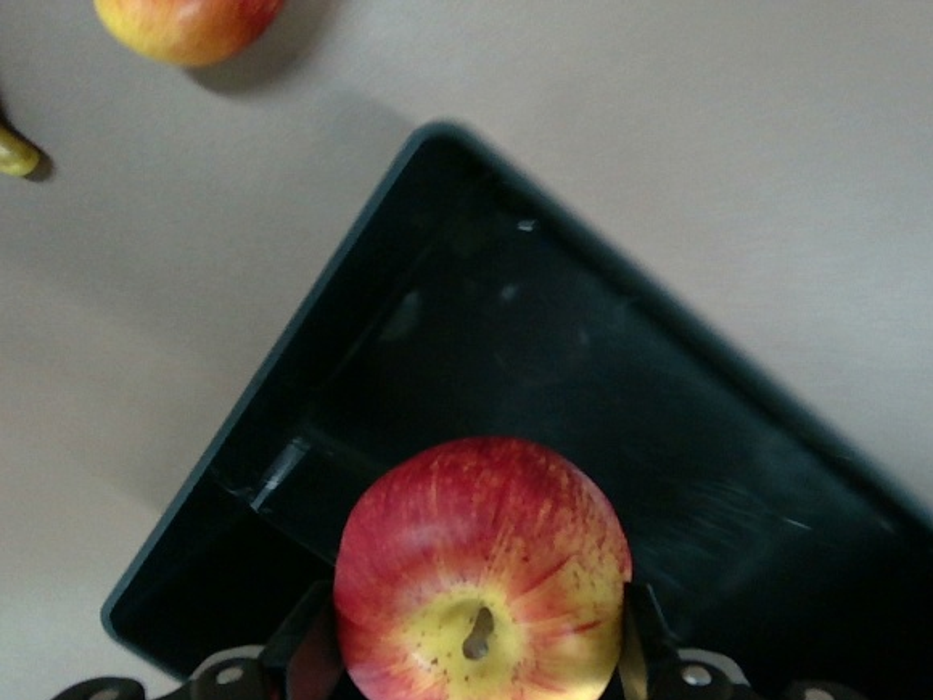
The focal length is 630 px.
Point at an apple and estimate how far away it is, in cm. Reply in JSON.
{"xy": [484, 570], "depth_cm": 13.0}
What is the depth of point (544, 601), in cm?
12.9
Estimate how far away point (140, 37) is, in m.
0.23
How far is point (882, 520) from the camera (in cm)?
31.2
